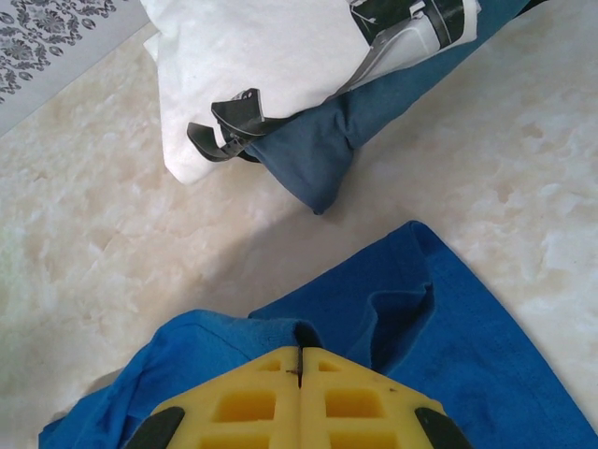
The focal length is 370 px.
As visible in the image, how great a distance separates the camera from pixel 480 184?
0.869 ft

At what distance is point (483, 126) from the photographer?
0.27 metres

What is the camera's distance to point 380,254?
27.7 centimetres

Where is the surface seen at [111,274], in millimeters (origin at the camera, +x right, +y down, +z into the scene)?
(-204, 50, 398)

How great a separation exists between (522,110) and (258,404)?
11.11 inches

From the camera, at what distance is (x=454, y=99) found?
0.28m

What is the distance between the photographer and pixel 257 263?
32.7 centimetres

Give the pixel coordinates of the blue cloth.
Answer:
[280,332]

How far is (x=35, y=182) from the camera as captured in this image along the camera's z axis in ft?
1.61

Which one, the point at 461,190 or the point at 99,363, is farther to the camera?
the point at 99,363

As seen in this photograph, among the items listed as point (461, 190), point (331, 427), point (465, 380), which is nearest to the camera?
point (331, 427)

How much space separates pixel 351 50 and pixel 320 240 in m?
0.14

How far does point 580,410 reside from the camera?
0.714ft

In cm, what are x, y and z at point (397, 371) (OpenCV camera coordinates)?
(6.6, 9.7, 24.7)

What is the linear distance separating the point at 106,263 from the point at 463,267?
0.36 m

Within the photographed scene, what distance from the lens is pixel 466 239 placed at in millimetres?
262

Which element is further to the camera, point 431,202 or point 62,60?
point 62,60

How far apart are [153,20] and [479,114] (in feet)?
1.00
